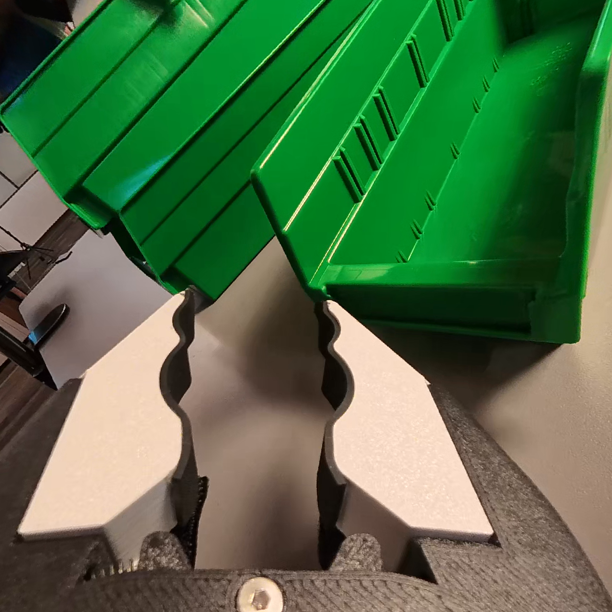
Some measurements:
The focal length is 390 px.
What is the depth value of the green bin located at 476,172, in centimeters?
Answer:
25.0cm.
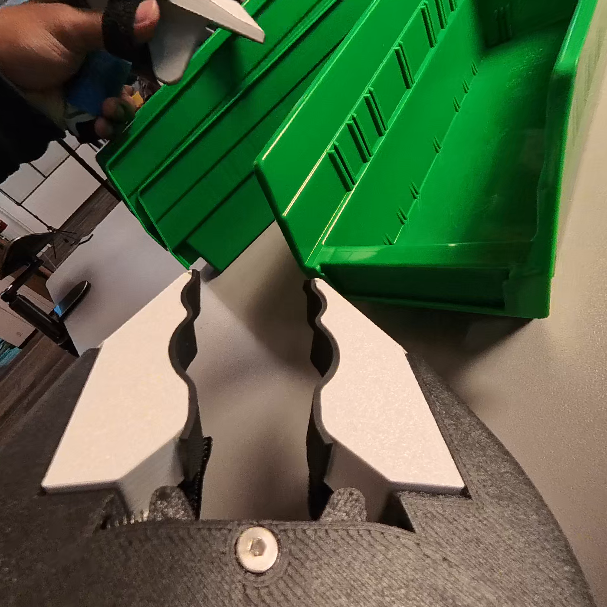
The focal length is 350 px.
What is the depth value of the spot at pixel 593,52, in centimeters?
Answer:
12.1cm.
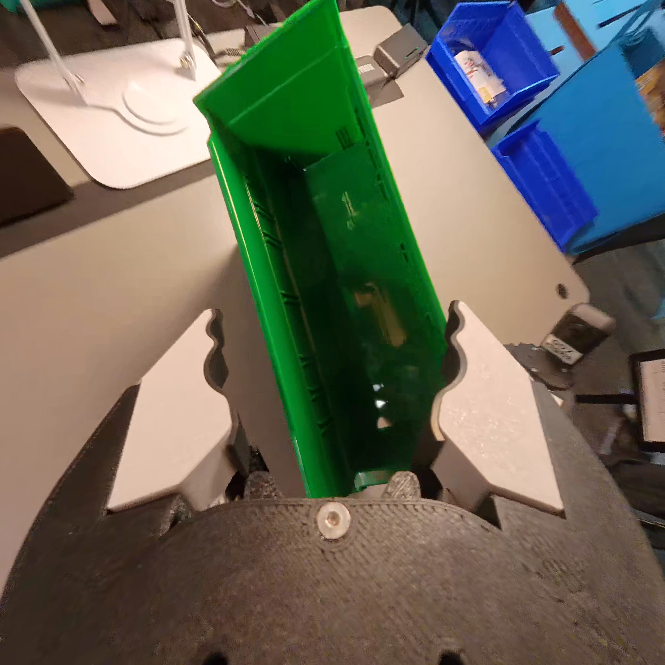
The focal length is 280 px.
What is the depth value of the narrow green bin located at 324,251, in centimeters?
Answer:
25.7cm.
